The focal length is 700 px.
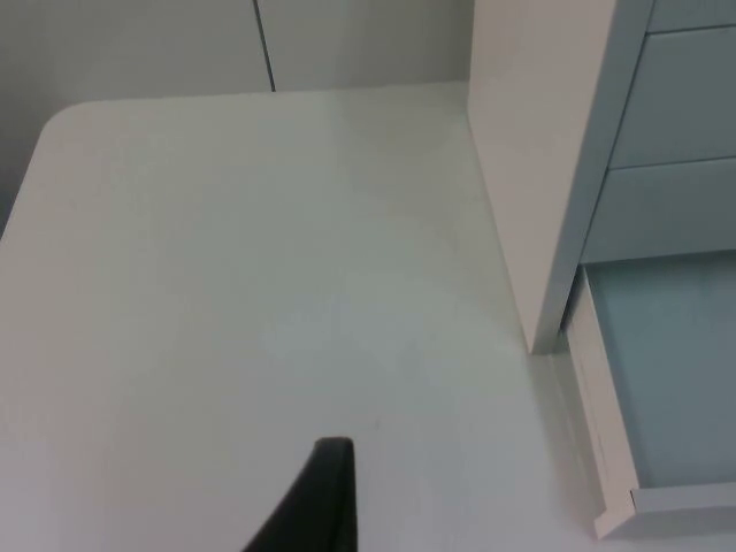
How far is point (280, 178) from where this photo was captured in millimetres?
609

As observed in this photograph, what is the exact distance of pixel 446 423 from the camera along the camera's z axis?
461 millimetres

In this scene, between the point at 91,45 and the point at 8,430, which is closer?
the point at 8,430

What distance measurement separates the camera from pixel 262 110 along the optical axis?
665 millimetres

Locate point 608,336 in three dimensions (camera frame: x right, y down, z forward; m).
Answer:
(0.161, 0.032, 0.483)

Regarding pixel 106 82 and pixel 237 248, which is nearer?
pixel 237 248

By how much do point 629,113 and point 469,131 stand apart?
12.62 inches

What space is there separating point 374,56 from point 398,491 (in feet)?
1.316

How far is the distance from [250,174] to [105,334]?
187 mm

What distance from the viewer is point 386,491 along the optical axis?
435mm

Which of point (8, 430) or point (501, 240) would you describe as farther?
point (501, 240)

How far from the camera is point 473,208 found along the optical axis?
0.576 meters

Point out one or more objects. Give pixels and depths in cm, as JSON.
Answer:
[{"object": "cabinet", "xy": [541, 161], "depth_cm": 40.6}]

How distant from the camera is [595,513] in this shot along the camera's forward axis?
0.422 metres

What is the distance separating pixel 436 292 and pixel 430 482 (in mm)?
147

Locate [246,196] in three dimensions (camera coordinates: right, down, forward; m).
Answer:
(-0.106, -0.079, 0.598)

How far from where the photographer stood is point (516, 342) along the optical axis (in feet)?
1.629

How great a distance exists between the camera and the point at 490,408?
1.528ft
